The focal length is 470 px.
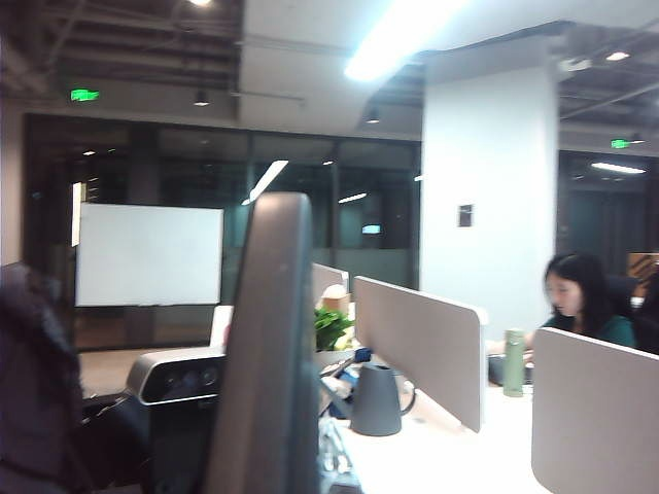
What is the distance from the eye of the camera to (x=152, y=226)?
3.932 m

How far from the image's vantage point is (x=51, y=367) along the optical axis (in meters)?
1.333

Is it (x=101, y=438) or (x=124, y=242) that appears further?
(x=124, y=242)

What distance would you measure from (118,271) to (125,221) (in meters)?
0.406

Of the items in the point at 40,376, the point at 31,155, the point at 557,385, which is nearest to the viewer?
the point at 557,385

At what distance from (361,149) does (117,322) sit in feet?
10.620

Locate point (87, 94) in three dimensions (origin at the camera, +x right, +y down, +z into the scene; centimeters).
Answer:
(-253.2, -154.2, 479.4)

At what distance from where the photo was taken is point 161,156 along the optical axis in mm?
5182

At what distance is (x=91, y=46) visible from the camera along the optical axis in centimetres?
443.7

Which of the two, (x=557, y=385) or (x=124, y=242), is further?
(x=124, y=242)

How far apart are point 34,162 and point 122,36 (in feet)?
5.244

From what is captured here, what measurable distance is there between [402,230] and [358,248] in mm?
557

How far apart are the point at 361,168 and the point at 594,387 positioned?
193.74 inches

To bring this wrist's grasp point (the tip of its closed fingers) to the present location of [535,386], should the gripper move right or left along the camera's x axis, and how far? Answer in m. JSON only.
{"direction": "right", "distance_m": 0.423}

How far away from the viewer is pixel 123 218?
3.850m

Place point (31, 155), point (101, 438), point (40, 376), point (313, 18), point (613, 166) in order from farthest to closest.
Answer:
point (613, 166)
point (31, 155)
point (313, 18)
point (40, 376)
point (101, 438)

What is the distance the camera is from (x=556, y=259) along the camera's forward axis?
196.0cm

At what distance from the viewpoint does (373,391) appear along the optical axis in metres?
1.268

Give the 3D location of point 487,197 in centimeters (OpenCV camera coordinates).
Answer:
(127.0, -40.5, 392.1)

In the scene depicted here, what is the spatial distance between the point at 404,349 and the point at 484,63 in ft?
10.211

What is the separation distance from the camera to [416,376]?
1586 millimetres

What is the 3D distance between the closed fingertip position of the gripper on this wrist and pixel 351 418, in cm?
128.3

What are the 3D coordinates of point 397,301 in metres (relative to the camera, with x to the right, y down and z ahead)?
(0.231, 0.206, 1.733)

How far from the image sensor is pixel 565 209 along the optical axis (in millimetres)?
5475

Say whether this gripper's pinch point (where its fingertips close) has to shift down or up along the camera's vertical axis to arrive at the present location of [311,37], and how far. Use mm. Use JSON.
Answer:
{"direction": "up", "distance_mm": 1677}

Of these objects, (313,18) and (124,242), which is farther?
(124,242)

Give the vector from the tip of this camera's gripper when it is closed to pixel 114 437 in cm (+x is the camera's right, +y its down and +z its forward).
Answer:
(-12.5, 7.9, 18.9)
